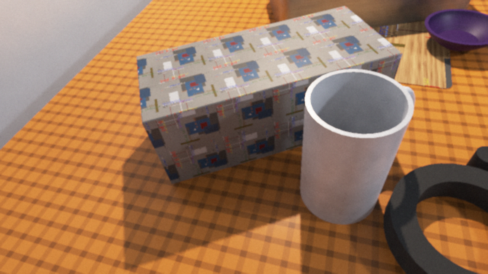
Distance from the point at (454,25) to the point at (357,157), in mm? 366
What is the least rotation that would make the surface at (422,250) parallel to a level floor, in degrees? 0
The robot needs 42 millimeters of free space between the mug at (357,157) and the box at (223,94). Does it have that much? No
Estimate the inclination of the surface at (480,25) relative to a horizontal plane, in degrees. 46
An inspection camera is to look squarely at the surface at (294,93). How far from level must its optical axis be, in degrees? 0
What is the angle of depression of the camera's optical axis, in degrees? 47
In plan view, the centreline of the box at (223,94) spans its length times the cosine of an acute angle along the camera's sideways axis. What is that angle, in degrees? 16
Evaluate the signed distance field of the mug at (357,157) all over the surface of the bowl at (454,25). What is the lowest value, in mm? 189
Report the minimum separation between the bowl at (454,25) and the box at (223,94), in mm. 128
